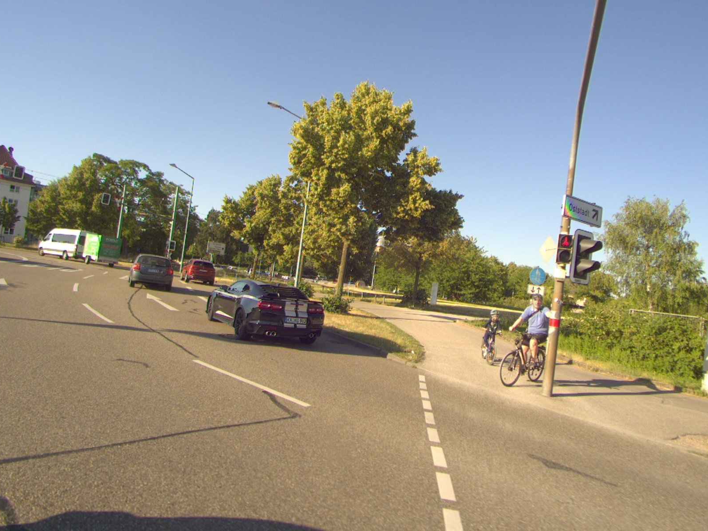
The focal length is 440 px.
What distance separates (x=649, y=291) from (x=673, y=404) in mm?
31840

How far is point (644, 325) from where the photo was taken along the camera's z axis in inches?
636

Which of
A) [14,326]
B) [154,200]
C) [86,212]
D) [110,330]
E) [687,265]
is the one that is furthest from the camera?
[154,200]

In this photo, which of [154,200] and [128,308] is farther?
[154,200]

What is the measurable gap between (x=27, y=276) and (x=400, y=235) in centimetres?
1526

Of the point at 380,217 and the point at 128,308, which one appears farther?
the point at 380,217

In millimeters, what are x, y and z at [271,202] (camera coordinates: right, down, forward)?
(-5373, -3962, 29125)

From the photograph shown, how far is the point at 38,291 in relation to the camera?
526 inches

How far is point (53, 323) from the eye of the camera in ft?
28.4

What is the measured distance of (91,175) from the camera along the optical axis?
53.4 metres

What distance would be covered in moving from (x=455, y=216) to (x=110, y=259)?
29122mm

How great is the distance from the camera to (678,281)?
108 feet

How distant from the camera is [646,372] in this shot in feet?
39.9

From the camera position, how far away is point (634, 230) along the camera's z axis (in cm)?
3468

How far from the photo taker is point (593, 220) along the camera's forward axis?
332 inches

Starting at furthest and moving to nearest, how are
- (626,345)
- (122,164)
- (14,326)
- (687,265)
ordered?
1. (122,164)
2. (687,265)
3. (626,345)
4. (14,326)

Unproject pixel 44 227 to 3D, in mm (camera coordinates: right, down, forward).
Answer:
(-42226, -4958, 61565)

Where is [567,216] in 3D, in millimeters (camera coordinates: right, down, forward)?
(3959, -884, 7972)

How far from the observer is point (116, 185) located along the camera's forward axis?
65.7 meters

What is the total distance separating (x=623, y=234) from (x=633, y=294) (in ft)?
16.9

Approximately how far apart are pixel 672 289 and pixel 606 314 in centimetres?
2135

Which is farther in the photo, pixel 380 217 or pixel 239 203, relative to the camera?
pixel 239 203

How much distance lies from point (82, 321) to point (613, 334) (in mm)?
18351
